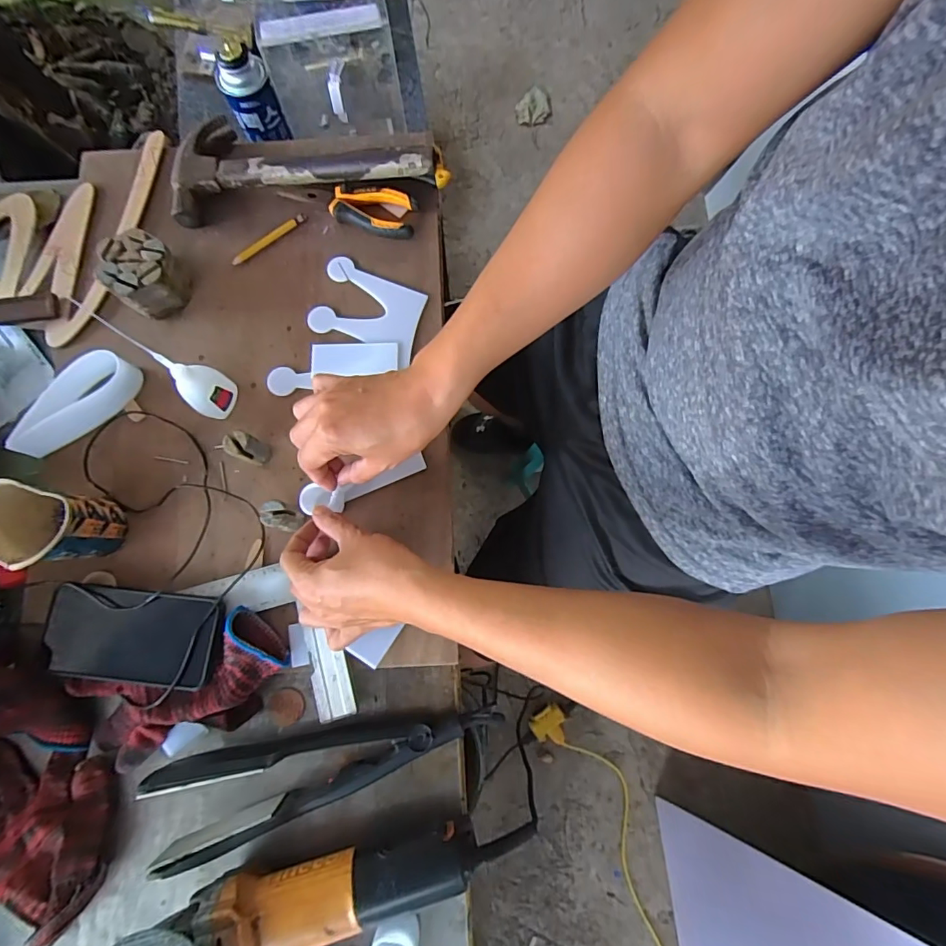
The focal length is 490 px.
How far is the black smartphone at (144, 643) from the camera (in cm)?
44.9
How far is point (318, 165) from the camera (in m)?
0.53
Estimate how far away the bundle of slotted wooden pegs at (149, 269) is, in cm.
52.1
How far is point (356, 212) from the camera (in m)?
0.54
